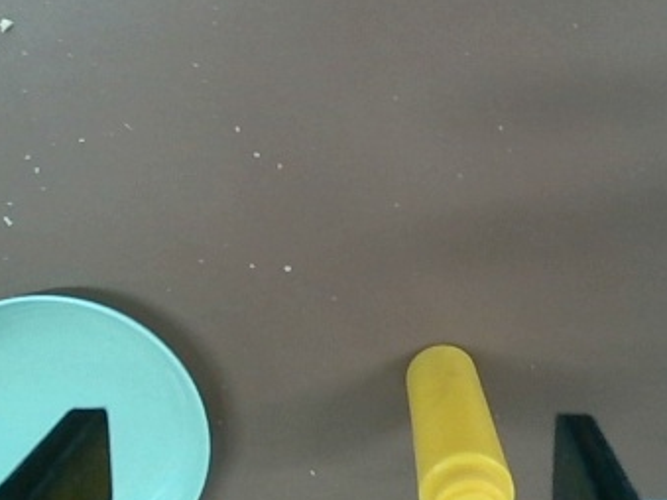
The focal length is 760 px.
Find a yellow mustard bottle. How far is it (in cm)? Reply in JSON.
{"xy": [459, 447], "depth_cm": 38.9}
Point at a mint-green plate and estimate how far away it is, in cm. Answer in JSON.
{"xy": [8, 382], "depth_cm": 49.6}
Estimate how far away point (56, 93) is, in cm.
47.0
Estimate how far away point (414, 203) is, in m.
0.490
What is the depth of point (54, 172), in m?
0.479
